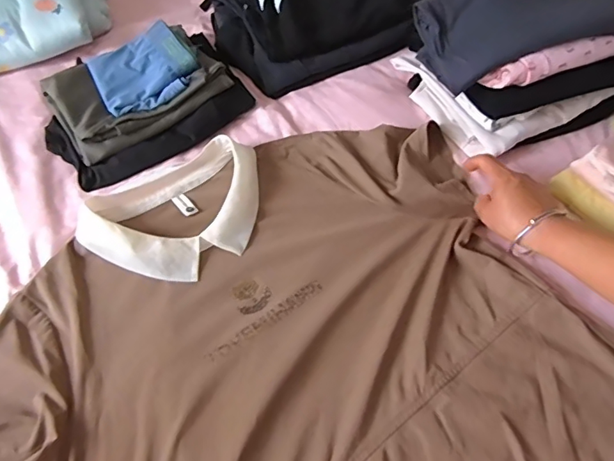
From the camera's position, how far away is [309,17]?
73.4cm

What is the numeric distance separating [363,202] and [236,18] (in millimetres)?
399

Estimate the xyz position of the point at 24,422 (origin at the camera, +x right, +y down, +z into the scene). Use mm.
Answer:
(-276, 185, 481)

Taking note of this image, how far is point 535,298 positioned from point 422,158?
8.41 inches

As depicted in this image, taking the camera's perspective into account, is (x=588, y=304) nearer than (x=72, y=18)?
Yes

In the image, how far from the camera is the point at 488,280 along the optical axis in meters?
0.583

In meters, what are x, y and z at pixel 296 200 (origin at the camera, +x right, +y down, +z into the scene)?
(-0.016, -0.041, 0.622)

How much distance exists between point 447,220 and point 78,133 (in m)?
0.488

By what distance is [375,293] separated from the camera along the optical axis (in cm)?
56.6

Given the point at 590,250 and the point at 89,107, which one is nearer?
the point at 590,250

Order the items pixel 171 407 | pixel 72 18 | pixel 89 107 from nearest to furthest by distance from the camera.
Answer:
pixel 171 407 < pixel 89 107 < pixel 72 18

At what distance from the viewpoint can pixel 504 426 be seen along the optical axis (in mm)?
507

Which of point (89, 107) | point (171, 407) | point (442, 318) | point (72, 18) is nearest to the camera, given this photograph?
point (171, 407)

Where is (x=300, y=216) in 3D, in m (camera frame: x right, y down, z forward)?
(-0.011, -0.021, 0.611)

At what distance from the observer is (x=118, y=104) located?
0.652 metres

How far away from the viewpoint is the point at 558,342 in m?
0.548

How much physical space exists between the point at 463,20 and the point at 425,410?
18.17 inches

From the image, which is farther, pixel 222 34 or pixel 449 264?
pixel 222 34

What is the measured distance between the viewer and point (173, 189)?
0.625m

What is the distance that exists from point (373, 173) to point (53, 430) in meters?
0.460

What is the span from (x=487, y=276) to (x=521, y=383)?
0.112 metres

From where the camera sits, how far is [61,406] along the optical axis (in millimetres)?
486

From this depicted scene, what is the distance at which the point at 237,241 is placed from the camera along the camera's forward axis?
585 millimetres
